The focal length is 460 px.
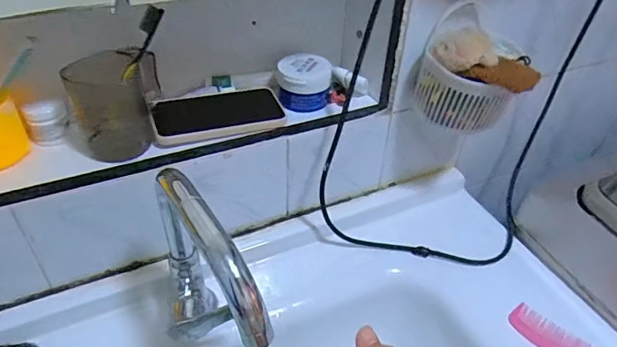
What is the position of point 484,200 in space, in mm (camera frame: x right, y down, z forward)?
(321, 49, 847)

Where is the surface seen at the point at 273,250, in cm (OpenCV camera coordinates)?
(-4.7, 10.5, 63.2)

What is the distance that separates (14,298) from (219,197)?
261 millimetres

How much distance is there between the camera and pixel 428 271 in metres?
0.62

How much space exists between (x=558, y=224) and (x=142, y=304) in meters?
0.54

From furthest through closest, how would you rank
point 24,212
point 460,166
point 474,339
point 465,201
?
point 460,166, point 465,201, point 474,339, point 24,212

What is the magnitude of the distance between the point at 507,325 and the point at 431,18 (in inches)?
15.04

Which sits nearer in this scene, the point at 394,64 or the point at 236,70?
the point at 394,64

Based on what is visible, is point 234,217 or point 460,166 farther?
point 460,166

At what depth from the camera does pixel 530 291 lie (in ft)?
1.97

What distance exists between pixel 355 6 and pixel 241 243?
13.68 inches

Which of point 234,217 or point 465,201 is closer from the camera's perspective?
point 234,217

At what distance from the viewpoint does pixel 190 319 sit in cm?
47.1

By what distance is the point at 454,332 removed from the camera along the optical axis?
0.58 m

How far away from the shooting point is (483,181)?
2.697 ft

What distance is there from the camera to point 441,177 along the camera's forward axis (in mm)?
730

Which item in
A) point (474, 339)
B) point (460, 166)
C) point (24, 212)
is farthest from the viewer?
point (460, 166)

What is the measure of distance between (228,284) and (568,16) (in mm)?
600

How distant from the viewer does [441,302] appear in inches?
23.56

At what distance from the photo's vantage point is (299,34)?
24.83 inches

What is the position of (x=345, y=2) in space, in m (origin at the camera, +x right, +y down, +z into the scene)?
(0.049, -0.224, 0.609)

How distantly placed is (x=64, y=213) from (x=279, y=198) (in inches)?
10.09

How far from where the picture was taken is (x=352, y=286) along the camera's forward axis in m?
0.63
